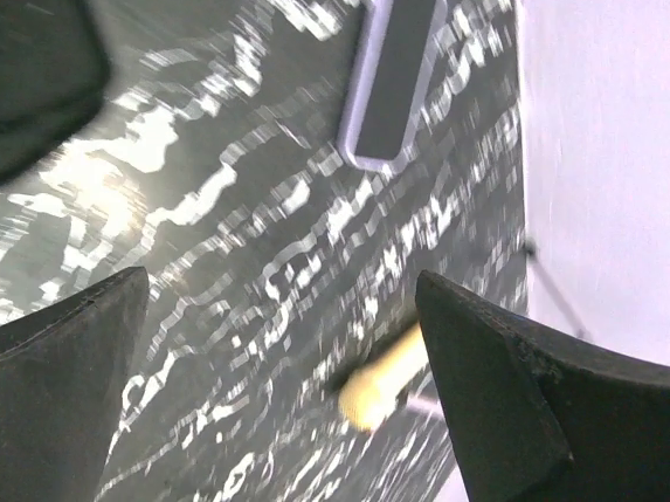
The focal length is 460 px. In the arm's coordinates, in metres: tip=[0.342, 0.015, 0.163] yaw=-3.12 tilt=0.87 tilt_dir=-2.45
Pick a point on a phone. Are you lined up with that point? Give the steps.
Phone: pixel (393, 69)
Spot straight below the gripper: (100, 183)
Offset right in the image: about 0.233 m
Offset up in the image: about 0.052 m
Image right, in the arm's axes = (cos(yaw), sin(yaw)) = (cos(-3.12), sin(-3.12)) = (-1.000, -0.022)
Image up, in the arm's axes = (-sin(yaw), cos(yaw)) = (0.022, -1.000)
Move = offset right * image right + offset up * image up = 0.233 * (-1.000, -0.022) + 0.052 * (0.022, -1.000) = (-0.232, -0.057) m
Goal = tip + move = (0.342, 0.015) + (-0.232, -0.057) = (0.110, -0.042) m
Length of the move = sqrt((-0.232)^2 + (-0.057)^2) = 0.239 m
Lined up (within 0.02 m)? 0.239 >= 0.02, so no
